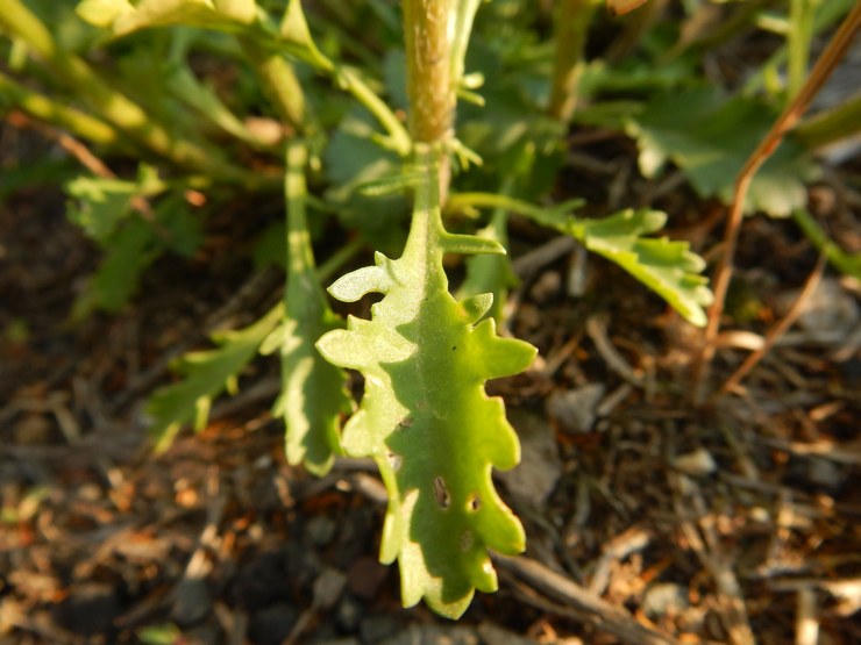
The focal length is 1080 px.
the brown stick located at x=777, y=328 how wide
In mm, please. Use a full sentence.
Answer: A grasp on the brown stick located at x=777, y=328 requires a jaw opening of about 2 mm.
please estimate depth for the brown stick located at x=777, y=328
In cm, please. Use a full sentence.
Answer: The range from the camera to the brown stick located at x=777, y=328 is 18.0 cm.
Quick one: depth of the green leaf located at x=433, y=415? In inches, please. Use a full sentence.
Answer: The estimated depth of the green leaf located at x=433, y=415 from the camera is 5.6 in.
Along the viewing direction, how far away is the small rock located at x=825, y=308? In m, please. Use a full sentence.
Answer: From where the picture was taken, the small rock located at x=825, y=308 is about 0.192 m away.
